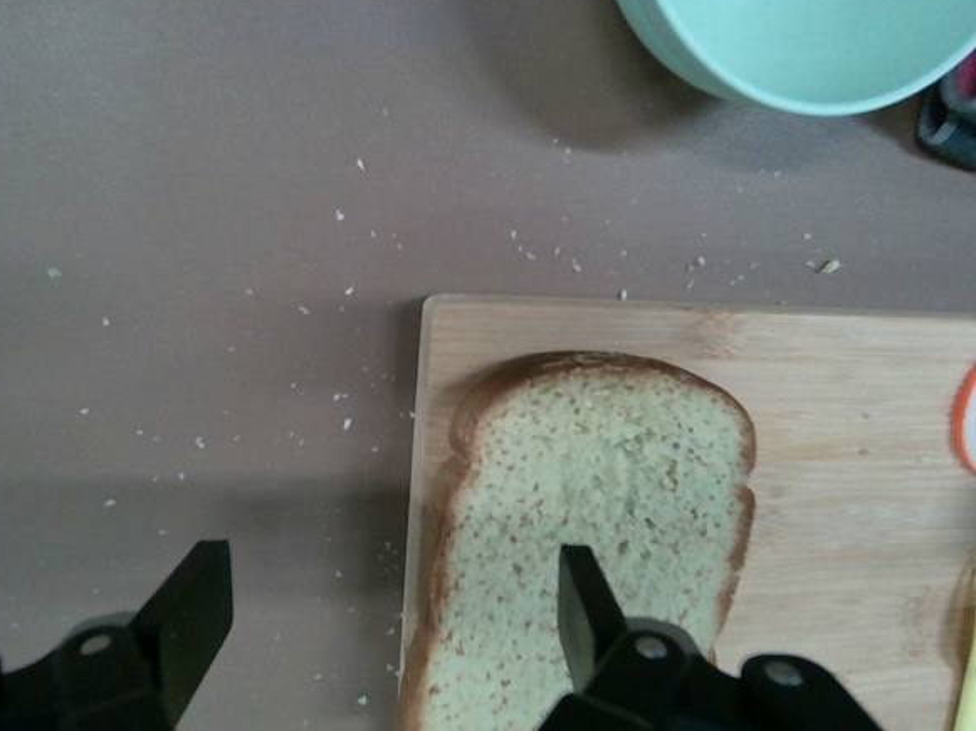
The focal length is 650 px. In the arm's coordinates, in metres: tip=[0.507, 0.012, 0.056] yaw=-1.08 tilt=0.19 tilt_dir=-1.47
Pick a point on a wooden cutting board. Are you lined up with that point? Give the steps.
Wooden cutting board: pixel (840, 429)
Spot straight below the gripper: (377, 471)
Gap right in the picture ≈ 0.168 m
Gap up in the picture ≈ 0.008 m
Picture right, in the arm's axes = (cos(yaw), sin(yaw)) = (cos(-1.08), sin(-1.08)) = (0.471, -0.882)
Picture up, in the arm's axes = (-sin(yaw), cos(yaw)) = (0.882, 0.471)
Move = gap right × picture right + gap up × picture up = 0.168 × (0.471, -0.882) + 0.008 × (0.882, 0.471) = (0.086, -0.144) m
New position = tip + move = (0.507, 0.012) + (0.086, -0.144) = (0.593, -0.132) m
Length of the move = √(0.086² + (-0.144)²) = 0.168 m
Lined up (within 0.02 m)? 0.168 ≥ 0.02, so no
